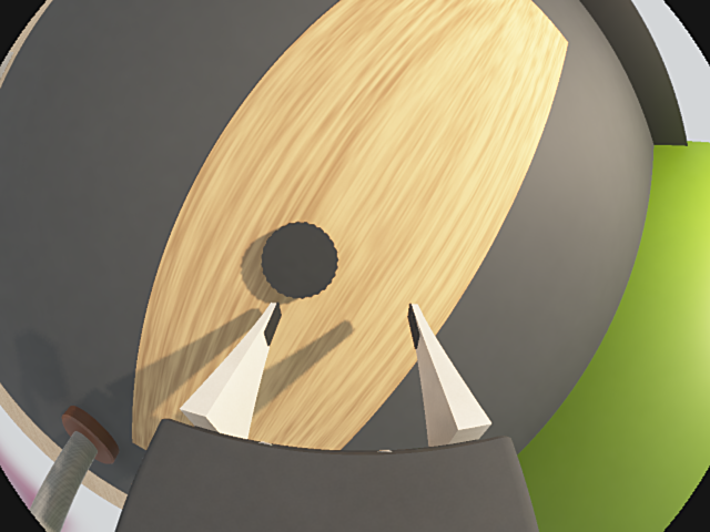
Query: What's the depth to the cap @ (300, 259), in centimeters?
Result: 14.2 cm.
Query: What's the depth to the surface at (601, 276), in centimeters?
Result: 24.2 cm.
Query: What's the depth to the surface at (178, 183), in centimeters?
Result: 12.7 cm.
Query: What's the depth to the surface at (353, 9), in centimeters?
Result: 11.6 cm.
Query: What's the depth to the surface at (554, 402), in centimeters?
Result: 29.2 cm.
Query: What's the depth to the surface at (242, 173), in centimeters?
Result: 13.4 cm.
